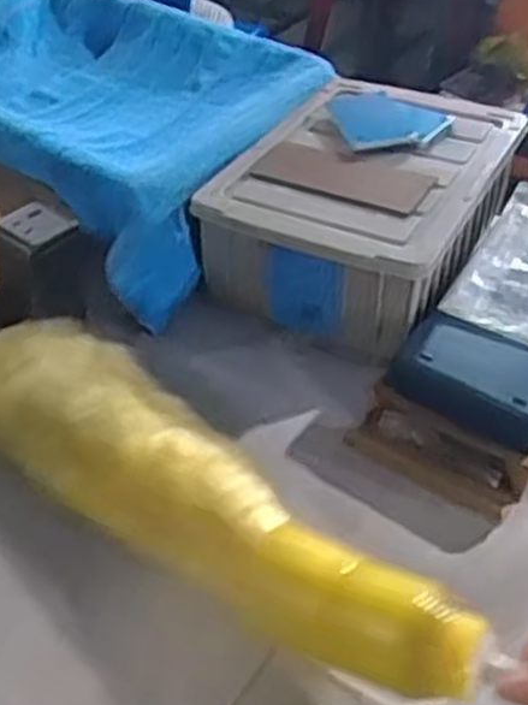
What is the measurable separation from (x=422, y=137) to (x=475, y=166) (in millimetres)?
68

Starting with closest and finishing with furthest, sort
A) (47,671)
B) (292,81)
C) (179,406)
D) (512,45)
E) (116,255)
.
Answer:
1. (47,671)
2. (179,406)
3. (116,255)
4. (292,81)
5. (512,45)

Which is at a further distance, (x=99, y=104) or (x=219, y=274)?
(x=99, y=104)

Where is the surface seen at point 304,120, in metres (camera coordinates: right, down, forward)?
(0.040, -0.224, 0.872)

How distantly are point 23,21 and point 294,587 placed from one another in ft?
2.60

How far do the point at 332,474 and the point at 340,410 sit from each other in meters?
0.06

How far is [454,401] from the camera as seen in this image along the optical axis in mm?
696

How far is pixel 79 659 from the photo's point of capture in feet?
1.89

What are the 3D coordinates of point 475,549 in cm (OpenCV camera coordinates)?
(14.4, 13.3, 65.5)

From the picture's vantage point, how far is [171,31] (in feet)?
3.41

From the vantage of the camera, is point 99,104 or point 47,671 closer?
point 47,671

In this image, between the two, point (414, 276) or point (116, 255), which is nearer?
point (414, 276)

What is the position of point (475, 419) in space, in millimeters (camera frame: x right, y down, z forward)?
(155, 47, 691)

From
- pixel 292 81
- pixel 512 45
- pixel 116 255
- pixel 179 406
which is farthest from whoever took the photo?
pixel 512 45

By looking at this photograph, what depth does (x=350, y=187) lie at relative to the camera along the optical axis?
0.77 m

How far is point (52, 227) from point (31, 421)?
15.2 cm

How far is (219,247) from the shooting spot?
804mm

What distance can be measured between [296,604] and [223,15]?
65.81 inches

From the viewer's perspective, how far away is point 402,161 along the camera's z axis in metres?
0.81

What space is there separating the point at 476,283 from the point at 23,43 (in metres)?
0.62

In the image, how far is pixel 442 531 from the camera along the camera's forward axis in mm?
669

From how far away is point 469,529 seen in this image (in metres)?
0.67

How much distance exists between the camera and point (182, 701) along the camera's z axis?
56.7 cm
